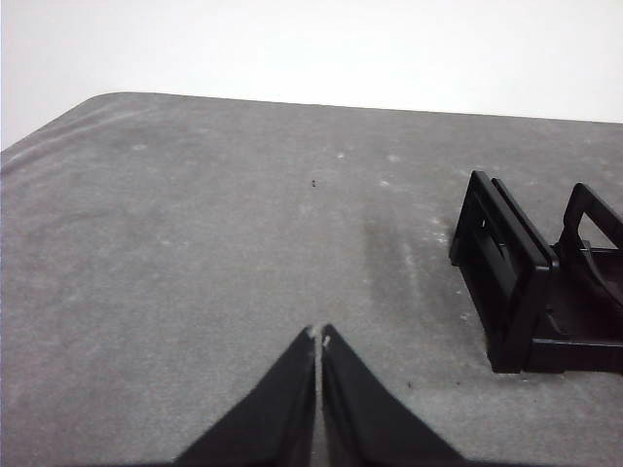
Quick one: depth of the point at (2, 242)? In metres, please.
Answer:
0.352
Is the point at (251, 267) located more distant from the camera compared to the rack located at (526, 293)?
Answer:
yes
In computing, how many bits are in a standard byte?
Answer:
Eight bits
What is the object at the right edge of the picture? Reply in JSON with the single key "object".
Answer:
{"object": "black rack"}
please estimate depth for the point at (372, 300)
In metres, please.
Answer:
0.314
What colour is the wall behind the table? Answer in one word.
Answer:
White
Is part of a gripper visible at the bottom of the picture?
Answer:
Yes, it is.
